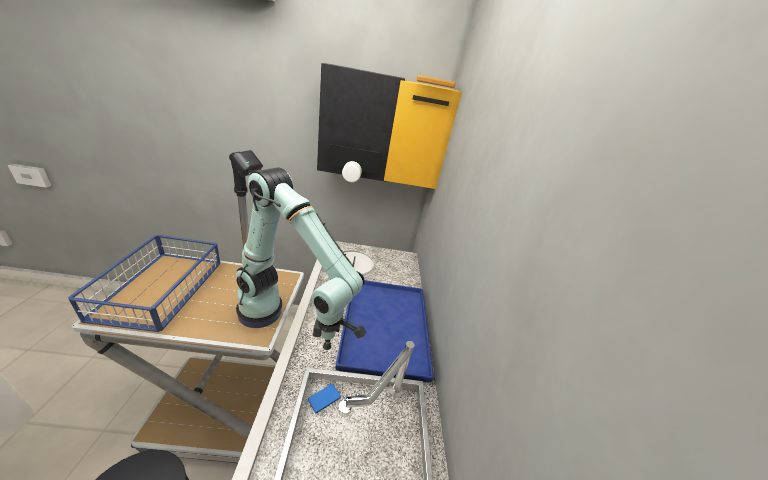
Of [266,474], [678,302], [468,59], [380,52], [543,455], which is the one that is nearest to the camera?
[678,302]

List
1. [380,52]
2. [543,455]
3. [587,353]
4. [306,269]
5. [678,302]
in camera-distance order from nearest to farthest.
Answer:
1. [678,302]
2. [587,353]
3. [543,455]
4. [380,52]
5. [306,269]

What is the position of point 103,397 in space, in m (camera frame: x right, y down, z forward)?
(-1.656, 0.930, 1.681)

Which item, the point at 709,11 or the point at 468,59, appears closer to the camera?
the point at 709,11

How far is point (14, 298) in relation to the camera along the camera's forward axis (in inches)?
84.11

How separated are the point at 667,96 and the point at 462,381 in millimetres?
799

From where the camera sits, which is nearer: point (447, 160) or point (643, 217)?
point (643, 217)

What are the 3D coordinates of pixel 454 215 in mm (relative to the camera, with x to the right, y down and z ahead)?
(296, -103, 1194)

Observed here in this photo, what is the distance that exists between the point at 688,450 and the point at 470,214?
2.562ft

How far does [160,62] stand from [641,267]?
2138 mm

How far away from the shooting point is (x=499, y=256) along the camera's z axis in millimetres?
748

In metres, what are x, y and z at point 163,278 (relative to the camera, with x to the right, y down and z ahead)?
(-0.958, 0.167, 1.237)

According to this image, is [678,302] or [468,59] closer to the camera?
[678,302]

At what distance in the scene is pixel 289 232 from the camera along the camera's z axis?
2038 millimetres

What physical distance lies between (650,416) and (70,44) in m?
2.560

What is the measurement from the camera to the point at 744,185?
276 mm

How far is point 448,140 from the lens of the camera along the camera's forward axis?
1485mm

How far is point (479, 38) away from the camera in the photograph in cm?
121.7

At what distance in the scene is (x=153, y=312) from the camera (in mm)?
984

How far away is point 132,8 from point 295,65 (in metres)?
0.802

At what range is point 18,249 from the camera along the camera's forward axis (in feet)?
7.107

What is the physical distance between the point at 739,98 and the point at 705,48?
87mm

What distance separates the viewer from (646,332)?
1.137ft
